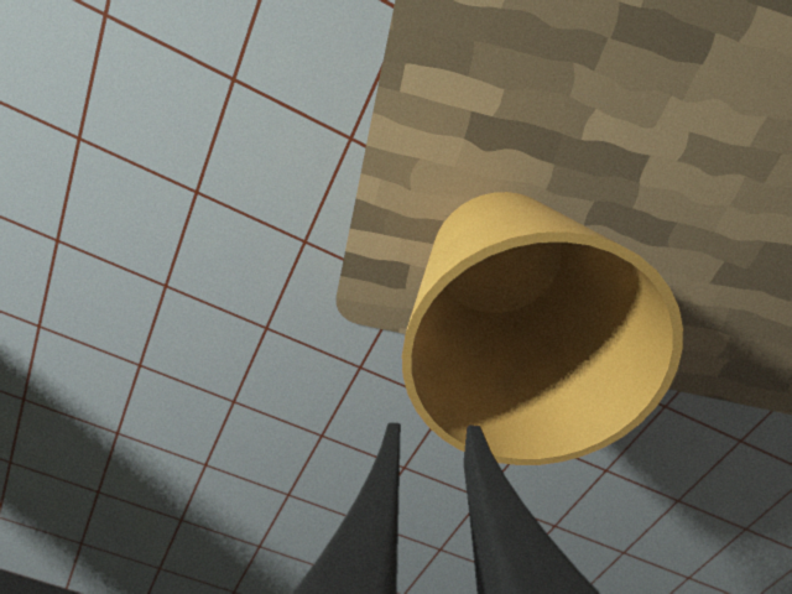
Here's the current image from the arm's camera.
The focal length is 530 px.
How far should the hand move laterally to line up with the cup? A rough figure will do.
Answer: 0.05 m to the right.
Checking alignment with the spot at pixel (541,222): does the arm go left or right?
Answer: Right for the spot at pixel (541,222).
How far must I translate sideways so my jaws align with the spot at pixel (488,157)? A rough figure will do.
Answer: Roughly 0.03 m to the right for the spot at pixel (488,157).
Measure the sideways offset of the spot at pixel (702,447) from the jaws. A rough figure will do.
Answer: Roughly 0.16 m to the right for the spot at pixel (702,447).
By how much should the gripper move forward to bring its tips level with the cup? A rough figure will do.
Answer: Roughly 0.09 m.
The spot at pixel (702,447): does the gripper go up or down in its camera picture to point straight at it?
Answer: Down from the camera's view.
If the end effector travels 0.03 m straight along where it's pointed, does it stop short of the spot at pixel (541,222)?
Answer: yes
